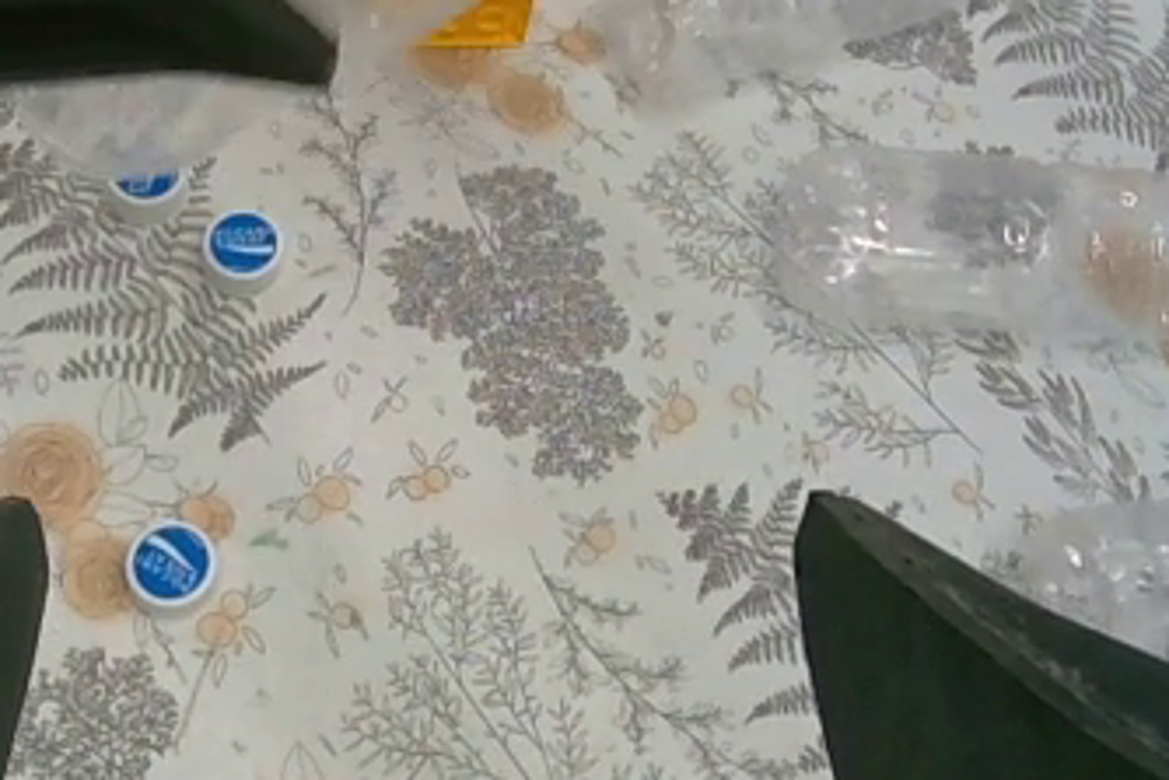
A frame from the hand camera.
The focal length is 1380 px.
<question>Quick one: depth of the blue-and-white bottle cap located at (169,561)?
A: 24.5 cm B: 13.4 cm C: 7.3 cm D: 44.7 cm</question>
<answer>D</answer>
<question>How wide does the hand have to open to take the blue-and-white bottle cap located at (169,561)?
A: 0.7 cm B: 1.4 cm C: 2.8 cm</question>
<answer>C</answer>
